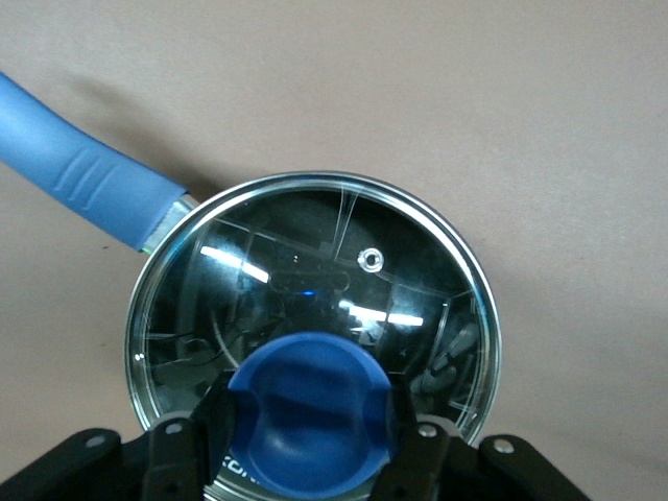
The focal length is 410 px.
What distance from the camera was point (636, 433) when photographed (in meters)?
0.29

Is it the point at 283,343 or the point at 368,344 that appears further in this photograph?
the point at 368,344

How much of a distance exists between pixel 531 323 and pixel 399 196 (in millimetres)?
162

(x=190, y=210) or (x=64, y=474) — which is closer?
(x=64, y=474)

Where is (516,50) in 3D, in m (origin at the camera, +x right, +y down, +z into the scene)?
(0.112, -0.128, 0.252)

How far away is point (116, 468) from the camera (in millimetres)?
104

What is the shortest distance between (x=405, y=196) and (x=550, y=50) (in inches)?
6.45

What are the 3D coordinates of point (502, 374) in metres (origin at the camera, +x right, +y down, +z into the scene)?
(0.115, 0.083, 0.281)

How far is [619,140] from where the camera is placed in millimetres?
261

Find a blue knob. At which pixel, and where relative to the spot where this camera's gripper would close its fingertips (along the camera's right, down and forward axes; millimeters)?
(310, 410), offset (1, -5, -16)

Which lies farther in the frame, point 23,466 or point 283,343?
point 23,466

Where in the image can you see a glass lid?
(314, 303)

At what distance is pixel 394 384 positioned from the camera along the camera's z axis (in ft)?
0.48

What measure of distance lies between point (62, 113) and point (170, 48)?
0.08m

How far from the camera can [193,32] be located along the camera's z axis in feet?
0.81

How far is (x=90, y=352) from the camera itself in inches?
10.65

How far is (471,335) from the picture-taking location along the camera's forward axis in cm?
18.4

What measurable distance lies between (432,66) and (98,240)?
241mm

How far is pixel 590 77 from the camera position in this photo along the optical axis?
0.26 metres
